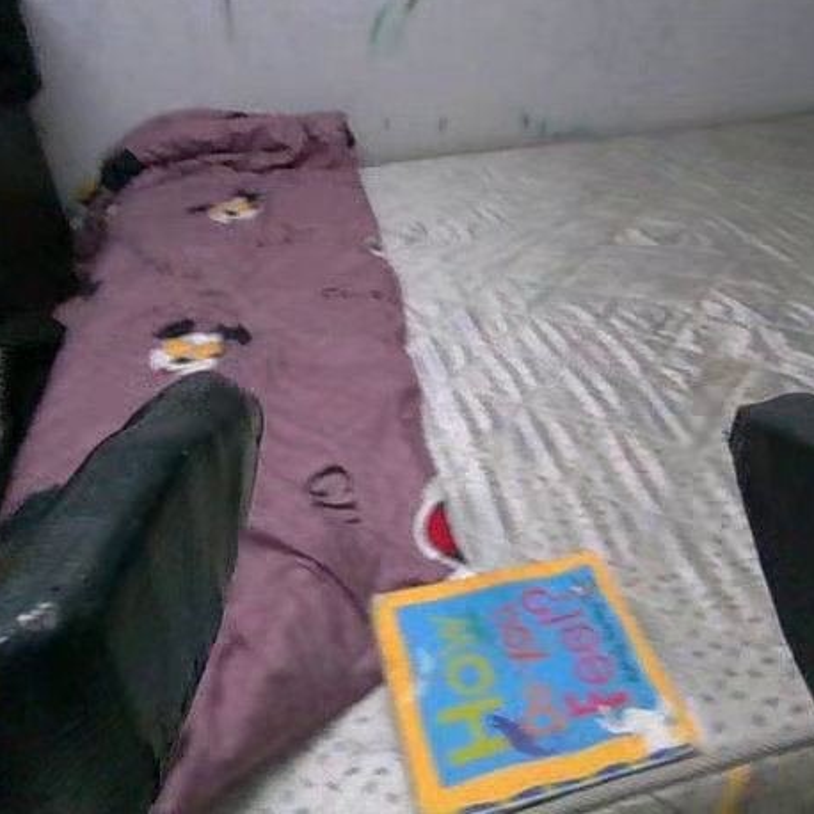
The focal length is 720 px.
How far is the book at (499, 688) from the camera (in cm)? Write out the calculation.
Physical size ≈ 18.4 cm
Opposite edges: (395, 715), (651, 651)
Size in pixels = √((651 − 395)² + (715 − 651)²) = 264 px
Distance from the camera = focal length × physical size ÷ size in pixels = 720 × 18.4 ÷ 264 = 50.2 cm
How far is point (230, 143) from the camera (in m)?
1.38
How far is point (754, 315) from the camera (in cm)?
90.9
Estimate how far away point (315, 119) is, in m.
1.41
